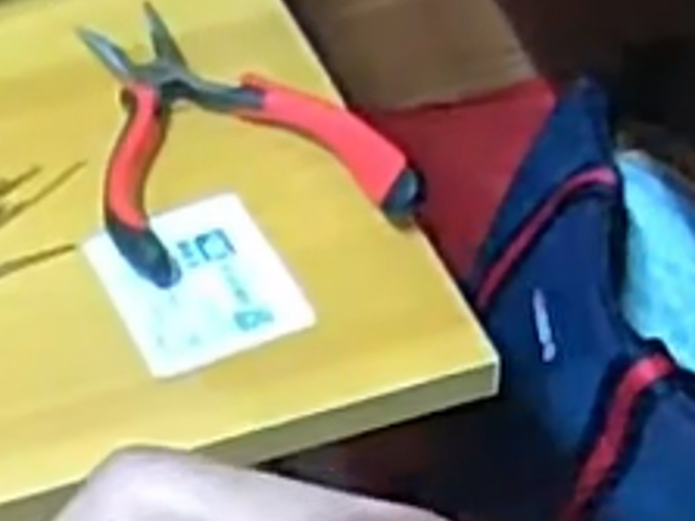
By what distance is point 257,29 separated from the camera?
23.00 inches

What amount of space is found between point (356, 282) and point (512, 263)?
0.459 metres

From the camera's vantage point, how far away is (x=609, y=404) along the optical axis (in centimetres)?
84.9

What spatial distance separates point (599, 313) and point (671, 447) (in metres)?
0.077

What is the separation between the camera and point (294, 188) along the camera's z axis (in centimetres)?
52.3

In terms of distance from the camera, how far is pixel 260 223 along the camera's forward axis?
518 mm

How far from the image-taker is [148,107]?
53.8cm

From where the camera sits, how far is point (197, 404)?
47.2 centimetres

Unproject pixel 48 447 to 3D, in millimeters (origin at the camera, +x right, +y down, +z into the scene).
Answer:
(-81, 51, 464)

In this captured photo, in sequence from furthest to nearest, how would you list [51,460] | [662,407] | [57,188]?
[662,407]
[57,188]
[51,460]

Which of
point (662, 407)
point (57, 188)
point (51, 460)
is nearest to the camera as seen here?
point (51, 460)

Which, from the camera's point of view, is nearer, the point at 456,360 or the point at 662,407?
the point at 456,360

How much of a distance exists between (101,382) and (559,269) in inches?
18.03

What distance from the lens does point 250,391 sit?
1.557 ft

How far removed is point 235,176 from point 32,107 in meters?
0.077

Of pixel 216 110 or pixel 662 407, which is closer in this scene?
pixel 216 110

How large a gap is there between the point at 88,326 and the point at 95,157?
2.74 inches

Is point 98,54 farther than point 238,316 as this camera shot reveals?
Yes

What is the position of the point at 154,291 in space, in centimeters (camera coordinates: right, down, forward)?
(-5.6, 0.9, 49.9)

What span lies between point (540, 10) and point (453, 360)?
2.864ft

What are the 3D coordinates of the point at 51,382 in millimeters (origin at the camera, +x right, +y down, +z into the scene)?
(-83, 34, 480)

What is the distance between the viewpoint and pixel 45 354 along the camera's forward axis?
0.485 metres

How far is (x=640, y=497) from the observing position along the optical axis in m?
0.854
